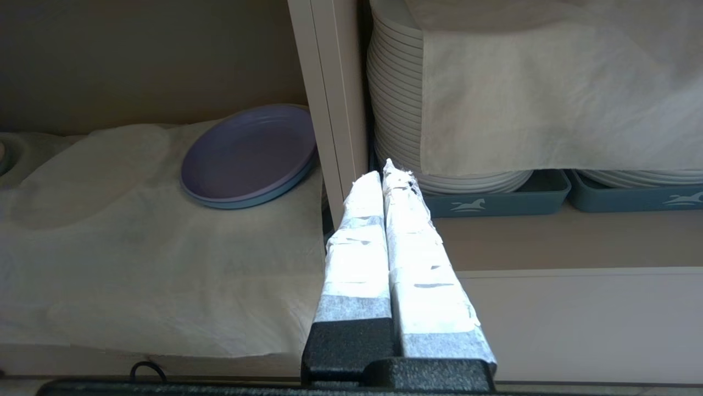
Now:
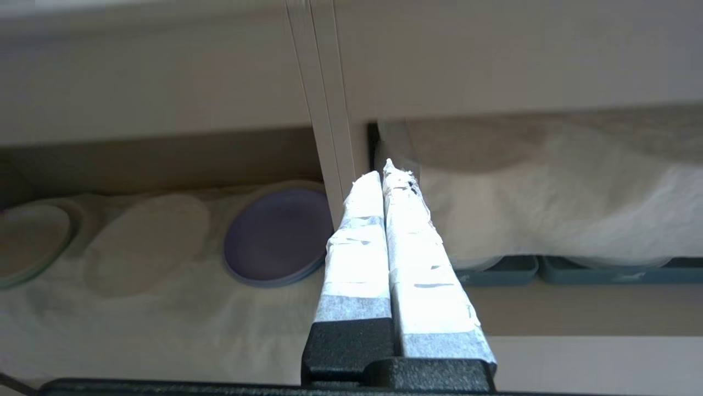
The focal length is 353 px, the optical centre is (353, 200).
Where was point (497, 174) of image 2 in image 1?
[526, 35]
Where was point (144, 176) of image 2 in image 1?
[101, 107]
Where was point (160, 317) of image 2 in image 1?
[101, 251]
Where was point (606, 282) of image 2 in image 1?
[654, 207]
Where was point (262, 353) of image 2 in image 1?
[228, 298]
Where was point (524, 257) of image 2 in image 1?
[552, 176]
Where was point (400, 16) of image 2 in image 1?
out of view
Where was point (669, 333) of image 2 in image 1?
out of view
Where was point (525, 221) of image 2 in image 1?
[560, 112]
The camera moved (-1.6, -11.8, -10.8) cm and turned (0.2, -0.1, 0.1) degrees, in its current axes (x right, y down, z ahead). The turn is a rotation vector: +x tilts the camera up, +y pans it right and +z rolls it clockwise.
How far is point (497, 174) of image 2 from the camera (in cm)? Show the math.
In image 1: (526, 35)
Lens distortion: small
Corrected for the turn = (526, 35) rotated by (-0.2, 0.1, -0.1) degrees = (526, 36)
Shift in y = 36 - 174 = -138 px
Pixels from centre = 36 - 200 = -164 px
Depth = (focal length * move down - pixels from centre * move ahead) / shift = (353 * (-11.8) - (-164) * (-10.8)) / (-138) = (-4165.4 - 1771.2) / (-138) = -5936.6 / (-138) = 43.0 cm
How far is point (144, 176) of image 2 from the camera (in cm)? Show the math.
In image 1: (101, 107)
Lens distortion: small
Corrected for the turn = (101, 107) rotated by (-0.2, 0.1, -0.1) degrees = (102, 109)
Shift in y = 109 - 176 = -67 px
Pixels from centre = 109 - 200 = -91 px
Depth = (focal length * move down - pixels from centre * move ahead) / shift = (353 * (-11.8) - (-91) * (-10.8)) / (-67) = (-4165.4 - 982.8) / (-67) = -5148.2 / (-67) = 76.8 cm
